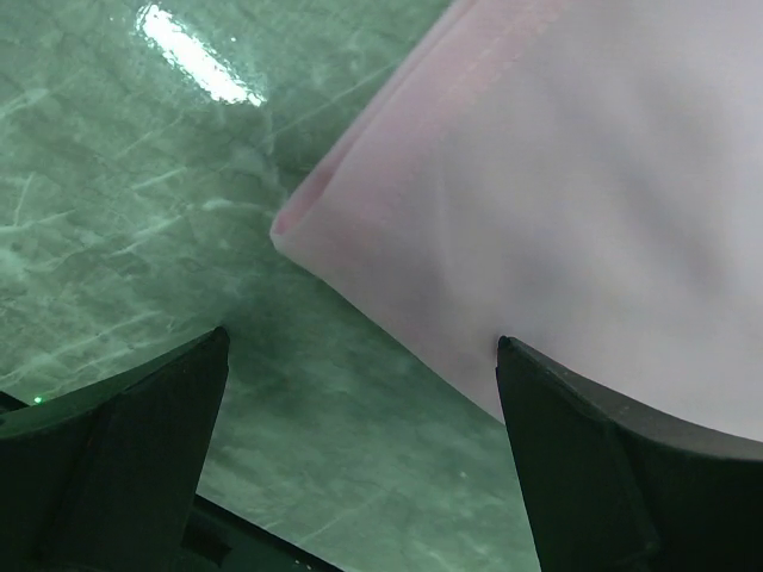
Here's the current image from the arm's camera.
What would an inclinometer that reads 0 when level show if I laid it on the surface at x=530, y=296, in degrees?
0°

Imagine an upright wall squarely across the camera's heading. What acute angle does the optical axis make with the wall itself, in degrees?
28°

